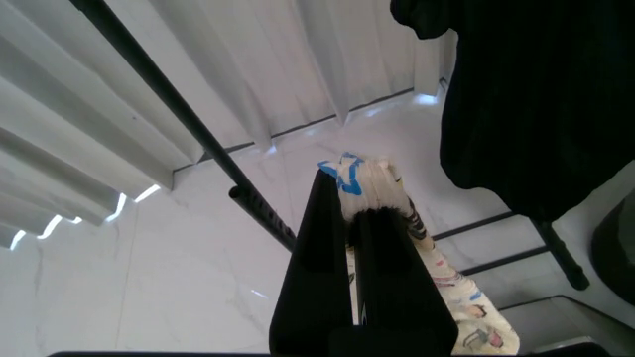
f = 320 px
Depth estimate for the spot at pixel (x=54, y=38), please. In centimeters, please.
100.5 centimeters

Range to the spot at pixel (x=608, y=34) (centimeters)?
38.5 centimeters

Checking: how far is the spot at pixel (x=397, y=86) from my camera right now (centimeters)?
149.1 centimeters

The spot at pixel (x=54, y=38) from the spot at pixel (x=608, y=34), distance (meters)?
1.362 meters

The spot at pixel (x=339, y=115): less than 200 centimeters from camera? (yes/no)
yes

